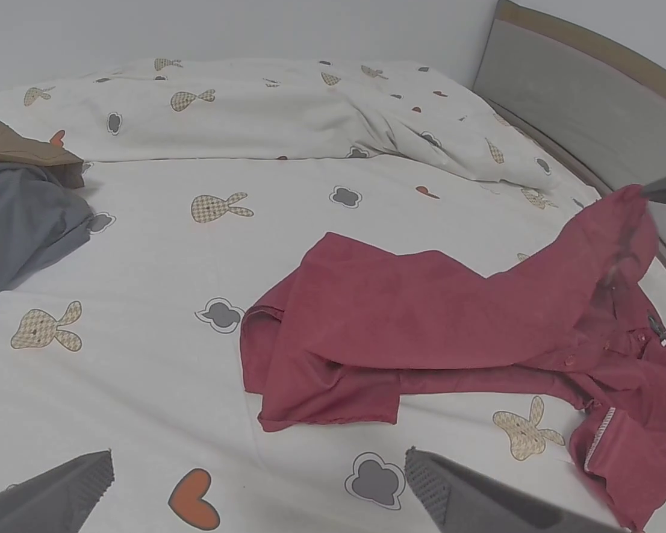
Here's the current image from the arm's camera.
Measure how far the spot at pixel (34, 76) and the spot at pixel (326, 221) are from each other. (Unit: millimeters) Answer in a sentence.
It's about 988 mm.
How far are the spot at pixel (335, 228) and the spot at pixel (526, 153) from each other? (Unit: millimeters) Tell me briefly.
Around 507 mm.
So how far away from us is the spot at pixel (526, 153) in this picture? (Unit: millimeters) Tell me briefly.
Roughly 625 mm from the viewpoint.
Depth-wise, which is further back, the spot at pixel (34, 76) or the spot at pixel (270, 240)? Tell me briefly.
The spot at pixel (34, 76), by depth.
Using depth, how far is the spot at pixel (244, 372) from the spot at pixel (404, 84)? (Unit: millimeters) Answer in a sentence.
My estimate is 927 mm.
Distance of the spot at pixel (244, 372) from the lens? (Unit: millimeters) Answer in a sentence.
The camera is 234 mm from the spot at pixel (244, 372).
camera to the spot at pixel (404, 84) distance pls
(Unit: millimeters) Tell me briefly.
Somewhere near 868 mm.
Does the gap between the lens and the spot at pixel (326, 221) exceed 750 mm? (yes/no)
no
